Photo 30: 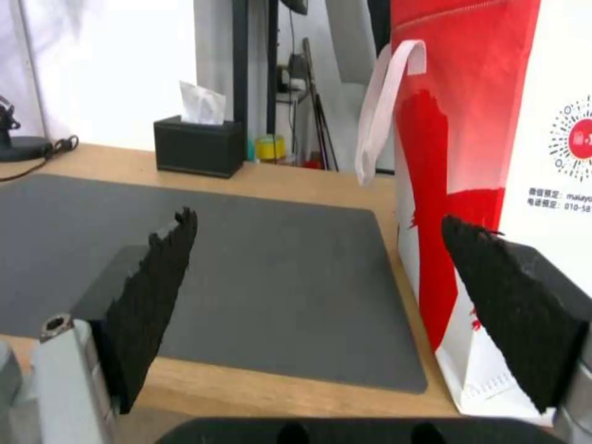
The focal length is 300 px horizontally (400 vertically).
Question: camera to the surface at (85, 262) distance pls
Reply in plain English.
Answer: The depth is 43.8 cm.

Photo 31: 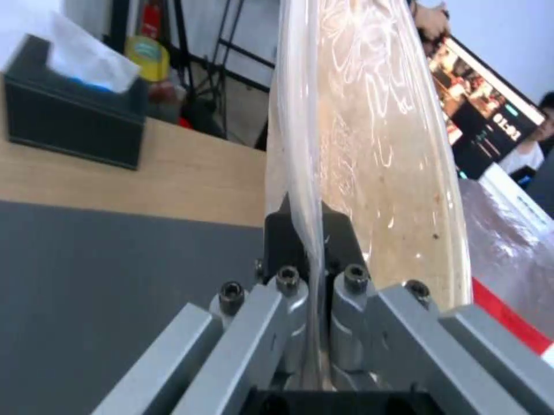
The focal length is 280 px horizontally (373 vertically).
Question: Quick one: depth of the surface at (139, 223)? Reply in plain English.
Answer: It's roughly 49.6 cm from the lens.

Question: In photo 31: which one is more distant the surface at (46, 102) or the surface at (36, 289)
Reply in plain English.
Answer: That would be the surface at (46, 102).

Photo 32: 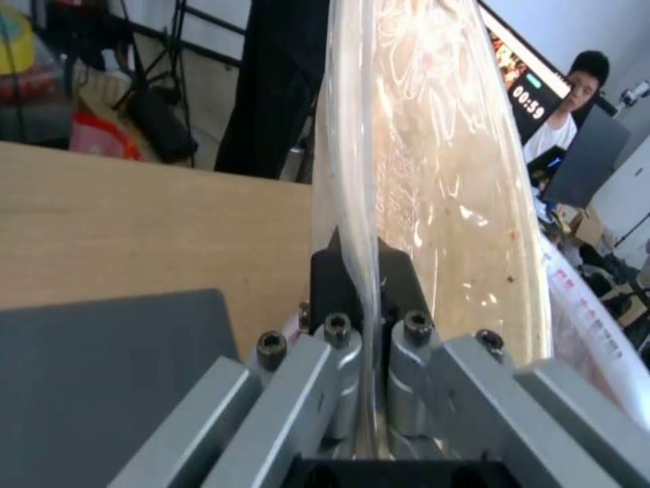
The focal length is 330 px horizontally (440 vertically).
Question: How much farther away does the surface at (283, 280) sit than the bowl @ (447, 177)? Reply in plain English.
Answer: Around 44.9 cm, I think.

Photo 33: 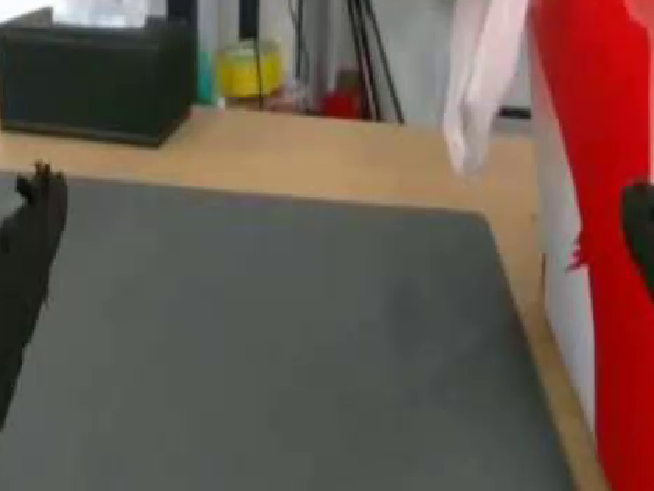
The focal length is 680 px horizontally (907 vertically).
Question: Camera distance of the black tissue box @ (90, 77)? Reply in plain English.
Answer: Around 74.8 cm.

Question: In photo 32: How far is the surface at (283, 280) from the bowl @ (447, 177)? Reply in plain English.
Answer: Roughly 47.8 cm in a straight line.

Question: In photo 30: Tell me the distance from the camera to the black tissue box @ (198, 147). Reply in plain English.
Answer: That's 75.0 cm.

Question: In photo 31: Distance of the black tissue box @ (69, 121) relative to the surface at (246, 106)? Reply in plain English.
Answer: approx 234.5 cm

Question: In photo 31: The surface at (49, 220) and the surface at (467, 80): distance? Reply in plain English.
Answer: I'd say 166.3 cm.

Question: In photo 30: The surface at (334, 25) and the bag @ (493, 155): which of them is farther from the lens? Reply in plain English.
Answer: It's the surface at (334, 25).

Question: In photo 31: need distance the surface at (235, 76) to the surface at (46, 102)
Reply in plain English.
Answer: Best guess: 260.6 cm.

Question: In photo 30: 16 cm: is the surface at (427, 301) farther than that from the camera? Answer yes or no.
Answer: yes

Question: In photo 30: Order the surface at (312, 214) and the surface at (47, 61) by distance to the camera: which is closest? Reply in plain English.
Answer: That would be the surface at (312, 214).

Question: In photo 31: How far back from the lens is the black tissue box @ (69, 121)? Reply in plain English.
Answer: Depth: 47.6 cm.

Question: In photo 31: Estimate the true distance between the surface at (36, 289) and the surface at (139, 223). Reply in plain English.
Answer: Straight line: 16.0 cm.

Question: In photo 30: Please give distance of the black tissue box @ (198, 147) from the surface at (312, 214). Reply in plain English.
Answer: It's about 33.3 cm.

